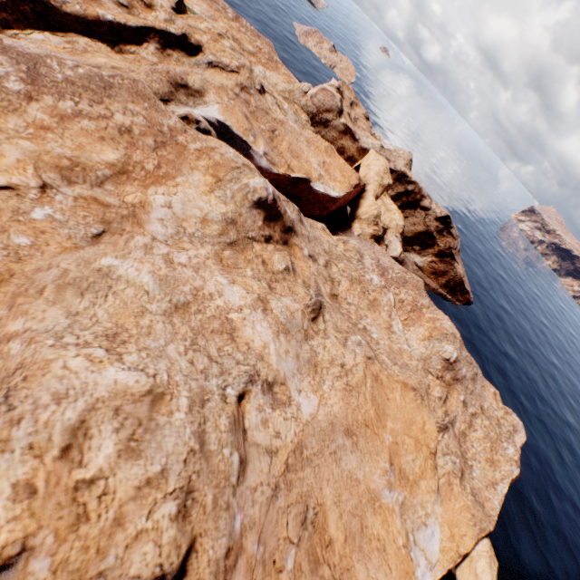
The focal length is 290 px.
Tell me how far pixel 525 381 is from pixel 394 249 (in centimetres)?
4500

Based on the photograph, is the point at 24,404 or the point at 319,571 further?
the point at 319,571

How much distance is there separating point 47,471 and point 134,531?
2977 millimetres

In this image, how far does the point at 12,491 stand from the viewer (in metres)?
7.39

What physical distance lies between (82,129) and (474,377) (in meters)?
42.6

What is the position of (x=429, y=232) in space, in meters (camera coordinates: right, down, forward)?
(27.12, -11.22, 56.53)

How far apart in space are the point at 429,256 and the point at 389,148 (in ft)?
74.4

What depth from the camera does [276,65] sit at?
53.0 meters

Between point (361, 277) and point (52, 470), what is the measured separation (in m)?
24.3

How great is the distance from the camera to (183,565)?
878 cm

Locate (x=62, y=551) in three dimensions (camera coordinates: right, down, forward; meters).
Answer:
(-5.93, 6.80, 7.54)

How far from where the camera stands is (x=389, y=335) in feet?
77.8

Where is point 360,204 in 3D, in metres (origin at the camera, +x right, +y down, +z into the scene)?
(10.42, -12.71, 43.03)

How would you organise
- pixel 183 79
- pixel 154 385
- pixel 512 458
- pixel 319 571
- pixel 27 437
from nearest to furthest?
pixel 27 437 → pixel 154 385 → pixel 319 571 → pixel 183 79 → pixel 512 458

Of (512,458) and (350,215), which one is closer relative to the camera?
(512,458)

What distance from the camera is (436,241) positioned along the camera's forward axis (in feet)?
189

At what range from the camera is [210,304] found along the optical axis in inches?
604

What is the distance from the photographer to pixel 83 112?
16.5 metres

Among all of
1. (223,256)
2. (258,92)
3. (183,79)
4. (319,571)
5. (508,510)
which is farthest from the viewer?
(508,510)

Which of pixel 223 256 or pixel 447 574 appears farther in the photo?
pixel 447 574

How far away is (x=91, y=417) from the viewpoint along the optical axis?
29.2ft

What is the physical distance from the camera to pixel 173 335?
12914 millimetres

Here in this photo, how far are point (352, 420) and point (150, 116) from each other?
22.9 meters
